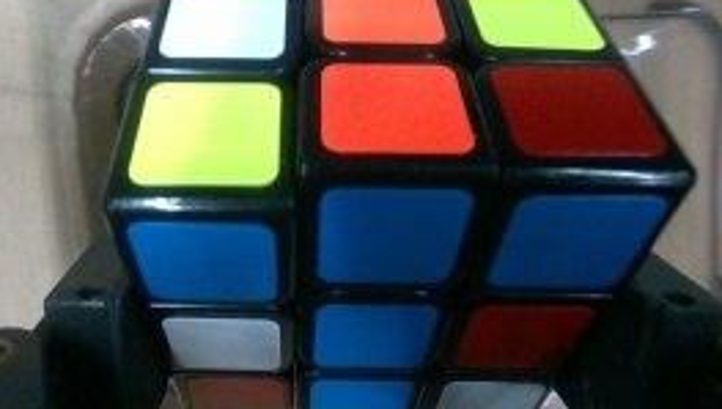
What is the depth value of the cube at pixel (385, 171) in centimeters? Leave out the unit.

6.1

